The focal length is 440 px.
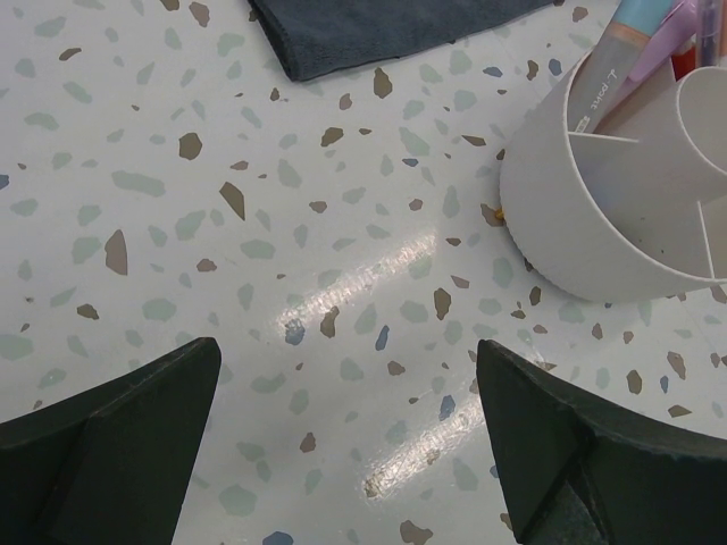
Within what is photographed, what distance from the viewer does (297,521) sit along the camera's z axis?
0.239 metres

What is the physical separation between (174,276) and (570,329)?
0.843 ft

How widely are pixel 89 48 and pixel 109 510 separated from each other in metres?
0.302

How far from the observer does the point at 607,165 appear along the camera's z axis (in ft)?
0.806

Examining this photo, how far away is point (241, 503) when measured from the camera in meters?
0.236

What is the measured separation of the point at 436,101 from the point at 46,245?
0.267m

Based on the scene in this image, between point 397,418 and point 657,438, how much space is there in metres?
0.205

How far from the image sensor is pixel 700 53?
0.743 ft

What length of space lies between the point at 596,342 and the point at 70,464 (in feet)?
1.010

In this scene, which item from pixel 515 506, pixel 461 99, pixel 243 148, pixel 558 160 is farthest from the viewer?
pixel 461 99

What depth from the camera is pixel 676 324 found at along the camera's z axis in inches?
12.52

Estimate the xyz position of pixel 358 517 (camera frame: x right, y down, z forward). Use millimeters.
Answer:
(-7, 135, 246)

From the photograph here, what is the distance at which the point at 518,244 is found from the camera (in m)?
0.282

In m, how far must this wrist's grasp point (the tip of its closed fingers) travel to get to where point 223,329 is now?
0.132

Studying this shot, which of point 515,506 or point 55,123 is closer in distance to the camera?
point 515,506

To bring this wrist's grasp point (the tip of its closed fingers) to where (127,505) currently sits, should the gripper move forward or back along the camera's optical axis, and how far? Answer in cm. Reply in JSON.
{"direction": "back", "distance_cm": 5.7}

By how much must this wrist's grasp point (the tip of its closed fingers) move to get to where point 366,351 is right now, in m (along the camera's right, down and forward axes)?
(0.005, 0.021, 0.121)

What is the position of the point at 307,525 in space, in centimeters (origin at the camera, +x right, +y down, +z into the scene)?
(-3.5, 13.6, 24.0)

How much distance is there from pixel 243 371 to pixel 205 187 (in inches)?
4.53

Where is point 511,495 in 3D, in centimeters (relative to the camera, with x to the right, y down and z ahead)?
(3.6, 5.6, 11.3)

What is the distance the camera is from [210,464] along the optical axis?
0.238 meters

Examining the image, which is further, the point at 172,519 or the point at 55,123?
the point at 55,123

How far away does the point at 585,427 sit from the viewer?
0.077 metres

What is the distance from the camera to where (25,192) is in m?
0.251

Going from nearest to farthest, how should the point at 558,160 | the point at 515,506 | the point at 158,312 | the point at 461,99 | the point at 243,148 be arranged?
the point at 515,506 < the point at 558,160 < the point at 158,312 < the point at 243,148 < the point at 461,99

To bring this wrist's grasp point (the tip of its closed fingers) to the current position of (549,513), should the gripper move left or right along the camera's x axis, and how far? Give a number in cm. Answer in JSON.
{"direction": "right", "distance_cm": 4.5}
